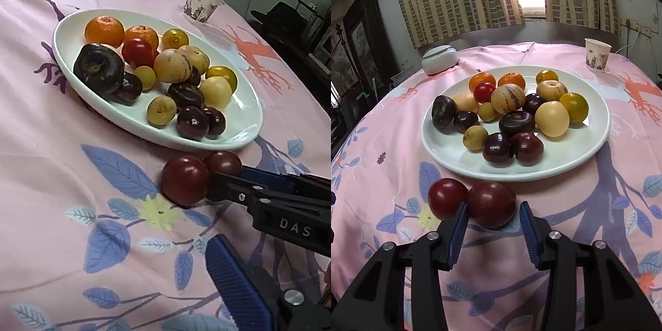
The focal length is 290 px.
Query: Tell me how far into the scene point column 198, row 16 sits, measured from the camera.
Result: About 53.0 centimetres.
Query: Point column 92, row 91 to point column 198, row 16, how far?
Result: I'd say 41.0 centimetres.
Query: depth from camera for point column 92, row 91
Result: Roughly 22.4 centimetres from the viewpoint.
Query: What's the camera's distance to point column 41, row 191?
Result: The camera is 18.9 centimetres from point column 41, row 191.
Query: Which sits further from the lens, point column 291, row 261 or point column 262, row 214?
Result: Point column 291, row 261, by depth.
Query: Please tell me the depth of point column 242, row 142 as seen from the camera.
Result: Approximately 27.5 centimetres.
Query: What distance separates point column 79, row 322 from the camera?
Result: Depth: 14.8 centimetres.
